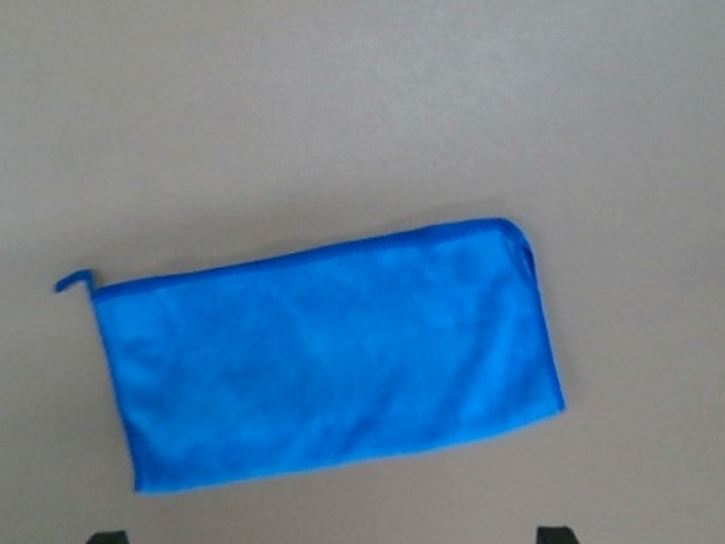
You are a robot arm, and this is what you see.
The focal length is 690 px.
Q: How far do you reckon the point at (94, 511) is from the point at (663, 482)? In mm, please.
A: 400 mm
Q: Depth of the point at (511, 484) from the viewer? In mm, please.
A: 474 mm
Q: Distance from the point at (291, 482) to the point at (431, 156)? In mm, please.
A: 241 mm
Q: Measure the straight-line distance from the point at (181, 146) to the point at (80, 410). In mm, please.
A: 191 mm
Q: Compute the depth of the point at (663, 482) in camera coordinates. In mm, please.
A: 474 mm
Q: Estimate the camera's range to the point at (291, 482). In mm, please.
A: 474 mm
